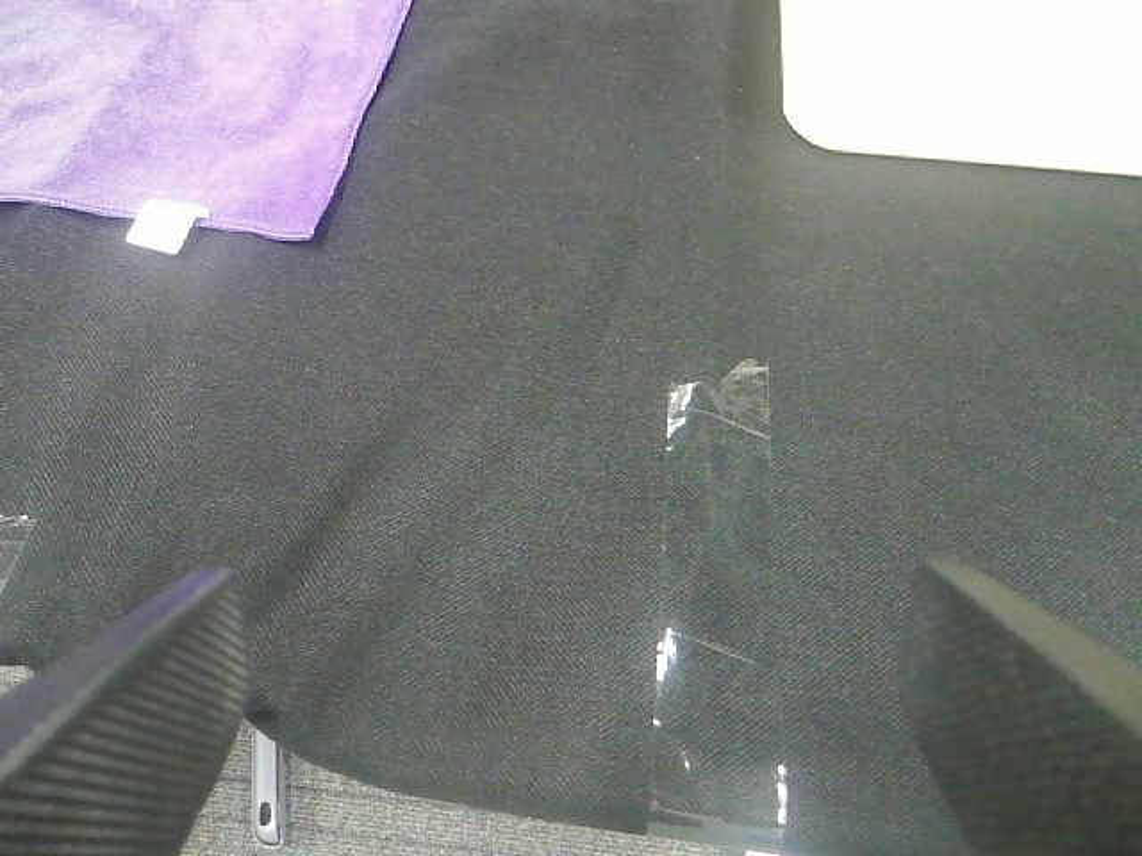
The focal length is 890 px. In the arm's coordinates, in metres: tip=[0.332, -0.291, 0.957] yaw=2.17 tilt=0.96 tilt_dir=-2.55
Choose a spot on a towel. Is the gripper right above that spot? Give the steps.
Towel: pixel (220, 106)
Spot straight below the gripper: (556, 849)
Error right in the image: about -0.178 m
Error up in the image: about 0.359 m
Image right, in the arm's axes = (cos(yaw), sin(yaw)) = (cos(2.17), sin(2.17)) = (-0.564, 0.826)
Image up, in the arm's axes = (-sin(yaw), cos(yaw)) = (-0.826, -0.564)
Move = error right * image right + error up * image up = -0.178 * (-0.564, 0.826) + 0.359 * (-0.826, -0.564) = (-0.196, -0.350) m
Goal = tip + move = (0.332, -0.291) + (-0.196, -0.350) = (0.136, -0.641) m
Length of the move = sqrt((-0.196)^2 + (-0.350)^2) = 0.401 m
Lined up (within 0.02 m)? 0.401 >= 0.02, so no
